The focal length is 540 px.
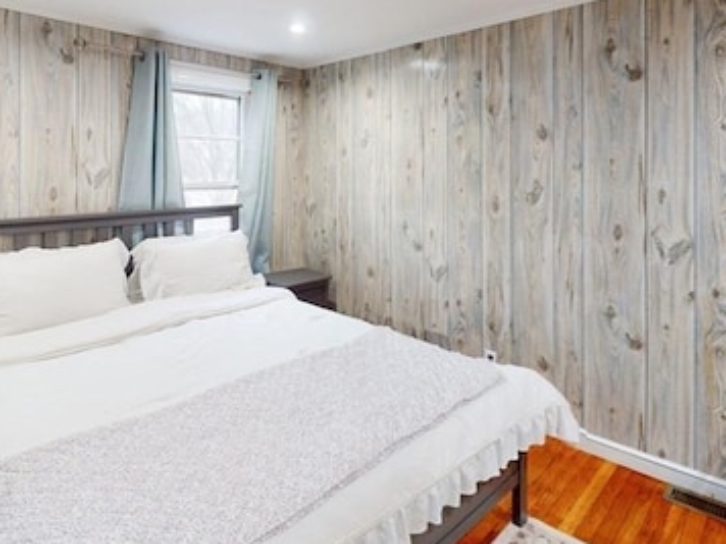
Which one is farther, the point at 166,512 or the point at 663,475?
the point at 663,475

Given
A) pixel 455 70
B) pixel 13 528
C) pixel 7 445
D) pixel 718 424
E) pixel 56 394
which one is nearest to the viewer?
pixel 13 528

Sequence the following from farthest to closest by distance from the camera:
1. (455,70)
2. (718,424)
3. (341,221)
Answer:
1. (341,221)
2. (455,70)
3. (718,424)

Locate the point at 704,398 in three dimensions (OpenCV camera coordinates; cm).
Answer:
(152, 55, 250)

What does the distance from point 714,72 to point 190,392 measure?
2502 mm

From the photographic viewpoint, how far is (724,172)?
2335 mm

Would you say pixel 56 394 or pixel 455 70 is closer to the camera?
pixel 56 394

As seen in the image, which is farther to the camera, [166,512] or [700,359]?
[700,359]

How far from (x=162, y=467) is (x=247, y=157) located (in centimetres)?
278

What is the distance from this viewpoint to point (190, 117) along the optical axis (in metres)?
3.60

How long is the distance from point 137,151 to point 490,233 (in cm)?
216

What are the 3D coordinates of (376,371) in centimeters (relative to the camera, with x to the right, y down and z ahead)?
(5, 37, 208)

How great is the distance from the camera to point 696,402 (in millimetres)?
2528

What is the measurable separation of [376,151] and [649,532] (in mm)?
2606

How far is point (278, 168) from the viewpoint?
411cm

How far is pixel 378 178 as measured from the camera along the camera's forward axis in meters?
3.75

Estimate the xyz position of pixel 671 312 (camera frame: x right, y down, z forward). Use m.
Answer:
(1.42, 0.18, 2.55)

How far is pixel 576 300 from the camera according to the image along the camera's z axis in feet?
9.36

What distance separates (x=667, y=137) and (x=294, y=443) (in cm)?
213

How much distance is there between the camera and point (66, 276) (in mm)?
2588

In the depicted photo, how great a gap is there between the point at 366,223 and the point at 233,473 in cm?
265

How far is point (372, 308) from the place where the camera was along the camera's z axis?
12.9ft

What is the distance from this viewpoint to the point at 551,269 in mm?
2928
